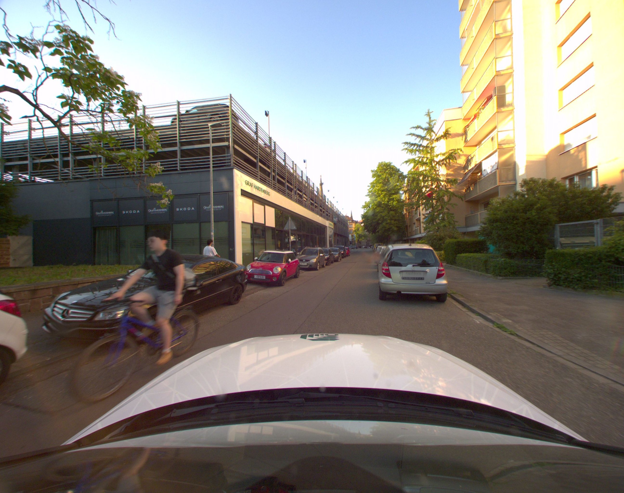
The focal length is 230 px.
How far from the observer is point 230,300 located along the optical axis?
663 cm

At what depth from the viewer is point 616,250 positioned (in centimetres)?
600

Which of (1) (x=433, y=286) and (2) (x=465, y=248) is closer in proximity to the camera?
(1) (x=433, y=286)

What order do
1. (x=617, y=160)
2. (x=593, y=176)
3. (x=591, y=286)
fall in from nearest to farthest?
(x=591, y=286)
(x=617, y=160)
(x=593, y=176)

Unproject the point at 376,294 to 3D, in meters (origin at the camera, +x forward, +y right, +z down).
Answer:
(7.37, 1.91, 1.53)

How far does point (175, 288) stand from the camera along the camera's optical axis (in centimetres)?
351

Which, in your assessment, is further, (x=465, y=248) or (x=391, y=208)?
(x=391, y=208)

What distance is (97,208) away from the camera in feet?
45.6

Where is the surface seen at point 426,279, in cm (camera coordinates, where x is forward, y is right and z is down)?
(605, 286, 87)

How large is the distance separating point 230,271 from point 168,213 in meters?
9.24

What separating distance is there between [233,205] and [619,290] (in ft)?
46.9

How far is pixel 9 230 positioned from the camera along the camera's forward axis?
1103 cm

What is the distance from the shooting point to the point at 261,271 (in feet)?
31.3

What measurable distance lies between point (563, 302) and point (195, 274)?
7912 mm

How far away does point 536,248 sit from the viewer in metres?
8.83

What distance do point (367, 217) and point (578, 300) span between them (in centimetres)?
4131

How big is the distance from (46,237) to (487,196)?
111 feet

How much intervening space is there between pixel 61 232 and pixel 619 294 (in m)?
24.9

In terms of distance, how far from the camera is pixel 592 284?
6259 mm

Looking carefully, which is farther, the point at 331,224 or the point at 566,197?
the point at 331,224

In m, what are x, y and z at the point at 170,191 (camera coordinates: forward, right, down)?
(9.22, -5.78, -2.08)

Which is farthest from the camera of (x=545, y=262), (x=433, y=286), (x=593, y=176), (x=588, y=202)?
(x=593, y=176)

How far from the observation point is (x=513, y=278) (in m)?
8.96
